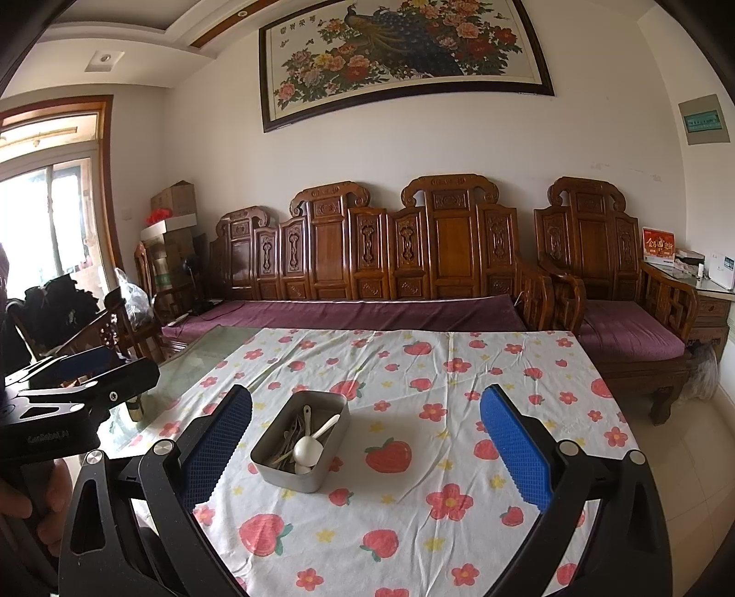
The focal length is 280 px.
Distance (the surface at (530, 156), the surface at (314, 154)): 1.2 metres.
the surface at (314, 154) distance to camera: 1.5 metres.
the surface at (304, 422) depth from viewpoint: 0.5 metres.
